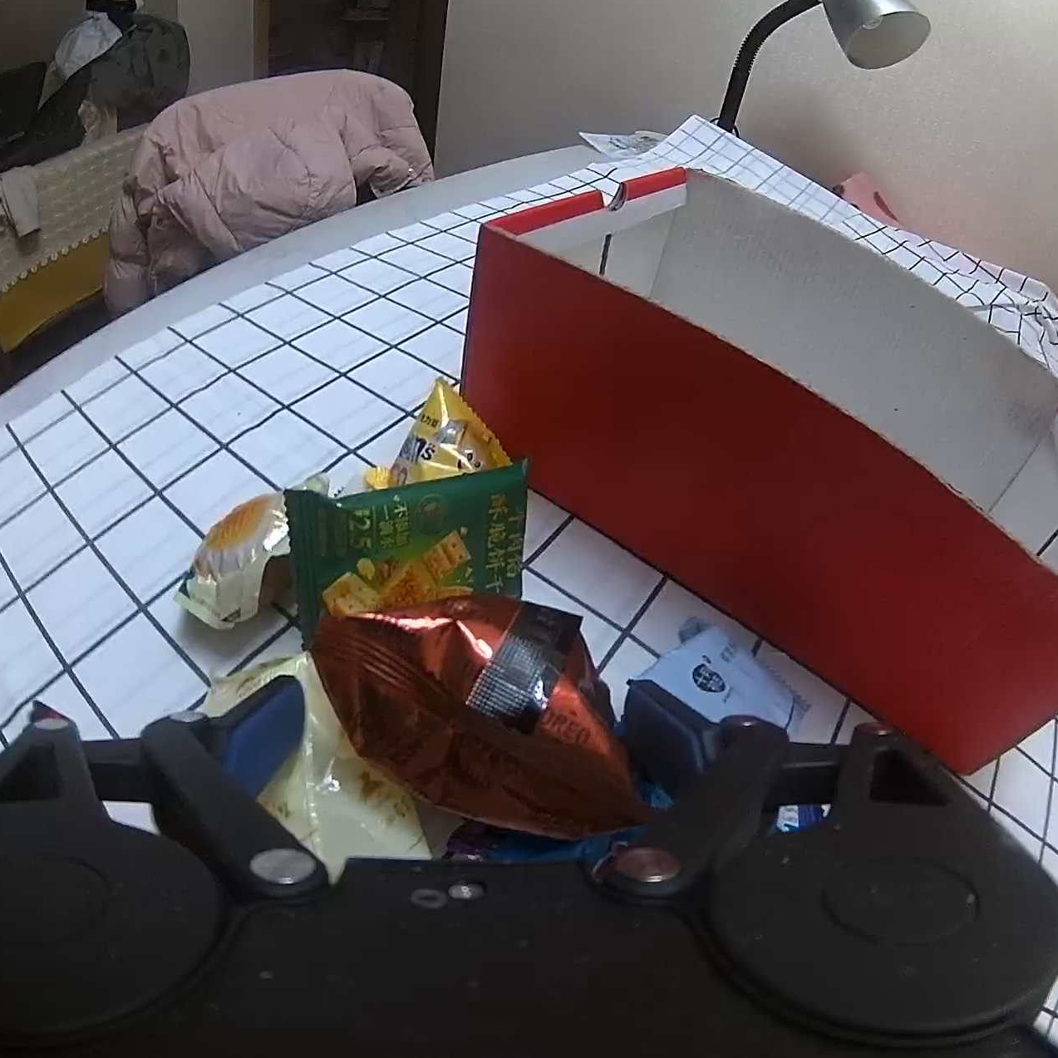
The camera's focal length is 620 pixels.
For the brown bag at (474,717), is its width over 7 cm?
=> Nope
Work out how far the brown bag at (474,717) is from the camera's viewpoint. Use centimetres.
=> Estimated at 11.8 cm.
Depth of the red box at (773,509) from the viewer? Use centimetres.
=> I'd say 18.8 cm.
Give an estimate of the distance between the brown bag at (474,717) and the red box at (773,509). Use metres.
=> Straight line: 0.130 m.
